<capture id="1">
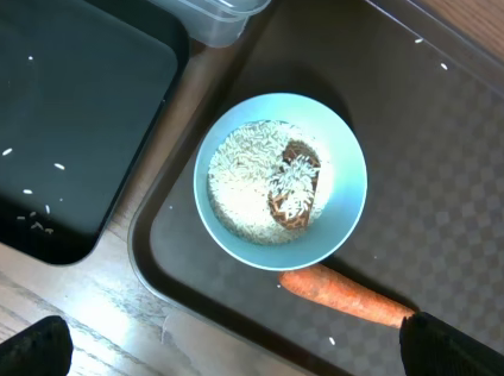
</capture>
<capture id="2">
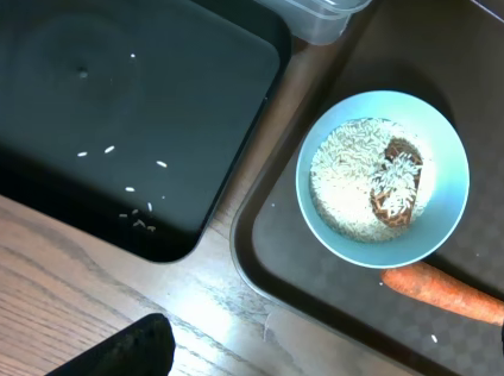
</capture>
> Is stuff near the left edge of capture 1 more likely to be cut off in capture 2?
no
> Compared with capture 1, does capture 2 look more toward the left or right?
left
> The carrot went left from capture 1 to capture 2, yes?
no
